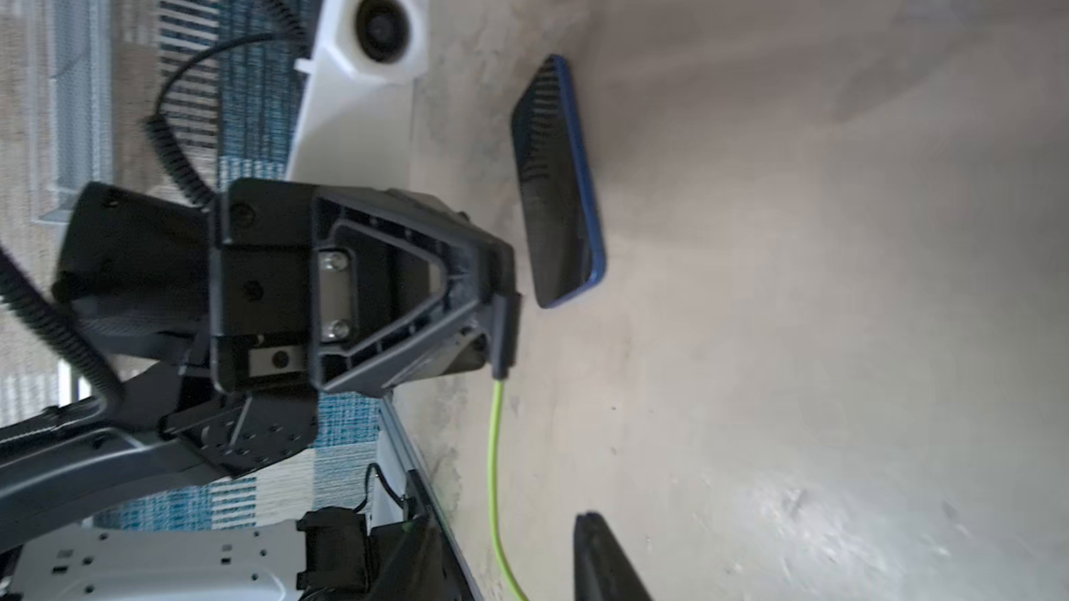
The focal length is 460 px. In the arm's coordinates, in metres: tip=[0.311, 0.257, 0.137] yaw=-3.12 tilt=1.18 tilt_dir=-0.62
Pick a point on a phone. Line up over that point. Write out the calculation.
Phone: at (566, 246)
Going straight down, the gripper lands at: (847, 474)
Error right in the picture ≈ -0.151 m
Error up in the picture ≈ 0.098 m
Picture right, in the arm's axes = (cos(yaw), sin(yaw)) = (cos(-3.12), sin(-3.12)) = (-1.000, -0.022)
Picture up, in the arm's axes = (-sin(yaw), cos(yaw)) = (0.022, -1.000)
Move = error right · picture right + error up · picture up = -0.151 · (-1.000, -0.022) + 0.098 · (0.022, -1.000) = (0.153, -0.095) m
New position = tip + move = (0.311, 0.257) + (0.153, -0.095) = (0.464, 0.162) m
Distance to move = √(0.153² + (-0.095)²) = 0.180 m
Lined up already (within 0.02 m)? 0.180 ≥ 0.02, so no
